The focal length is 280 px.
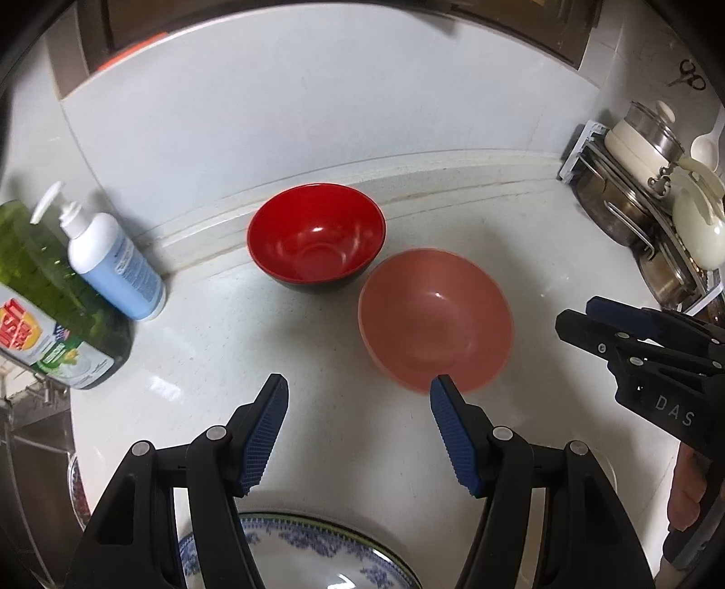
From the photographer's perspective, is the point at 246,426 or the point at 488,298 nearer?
the point at 246,426

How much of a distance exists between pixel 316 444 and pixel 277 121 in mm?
282

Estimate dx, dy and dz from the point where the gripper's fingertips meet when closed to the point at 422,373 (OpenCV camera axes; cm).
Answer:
(5.2, 1.8, 8.7)

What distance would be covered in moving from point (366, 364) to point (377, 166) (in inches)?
8.72

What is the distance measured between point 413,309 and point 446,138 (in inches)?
9.07

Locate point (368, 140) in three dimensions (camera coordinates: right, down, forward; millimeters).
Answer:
(10, -182, 262)

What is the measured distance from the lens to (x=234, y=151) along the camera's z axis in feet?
0.69

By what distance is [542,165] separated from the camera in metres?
0.38

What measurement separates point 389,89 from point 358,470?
347mm

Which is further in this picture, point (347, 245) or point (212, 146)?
point (347, 245)

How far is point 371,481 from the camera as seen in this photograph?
0.19 m

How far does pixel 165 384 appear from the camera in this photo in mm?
215

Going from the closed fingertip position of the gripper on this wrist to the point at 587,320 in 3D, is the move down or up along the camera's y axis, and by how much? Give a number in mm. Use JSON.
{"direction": "up", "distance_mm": 28}

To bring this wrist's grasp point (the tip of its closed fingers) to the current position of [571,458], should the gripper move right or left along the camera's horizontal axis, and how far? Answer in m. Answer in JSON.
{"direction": "right", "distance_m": 0.063}

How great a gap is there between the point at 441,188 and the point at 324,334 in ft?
0.85

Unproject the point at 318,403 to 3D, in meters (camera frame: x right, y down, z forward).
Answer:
(-0.034, 0.079, 0.220)

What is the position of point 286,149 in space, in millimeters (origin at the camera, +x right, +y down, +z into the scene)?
(-71, -155, 235)

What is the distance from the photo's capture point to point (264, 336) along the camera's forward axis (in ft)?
0.81

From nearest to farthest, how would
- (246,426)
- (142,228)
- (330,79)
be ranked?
(246,426) < (330,79) < (142,228)

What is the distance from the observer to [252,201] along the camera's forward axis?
0.871ft

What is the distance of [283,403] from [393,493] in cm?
14.7

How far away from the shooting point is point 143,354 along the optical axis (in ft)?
0.74

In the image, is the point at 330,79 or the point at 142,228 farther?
the point at 142,228

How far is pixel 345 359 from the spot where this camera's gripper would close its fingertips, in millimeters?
111

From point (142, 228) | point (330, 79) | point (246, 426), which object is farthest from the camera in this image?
point (142, 228)

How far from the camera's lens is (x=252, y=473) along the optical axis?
68 mm

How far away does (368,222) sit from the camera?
0.817 ft
